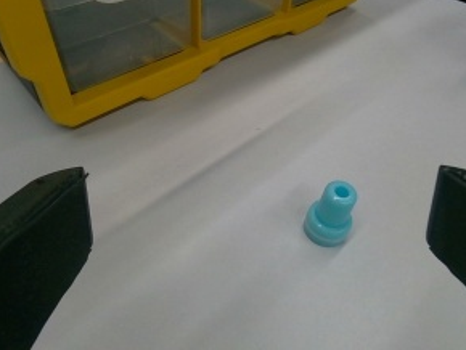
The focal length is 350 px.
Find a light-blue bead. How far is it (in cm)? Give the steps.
Pixel: (328, 217)
Endpoints: (313, 204), (351, 222)
Span in the image = √((351 − 313)² + (222 − 204)²) = 42 px
Physical span ≈ 2.3 cm
Depth = focal length × physical span / span in the image = 350 × 2.3 / 42 = 19.2 cm
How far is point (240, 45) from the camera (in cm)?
33.6
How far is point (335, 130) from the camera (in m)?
0.28
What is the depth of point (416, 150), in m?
0.26
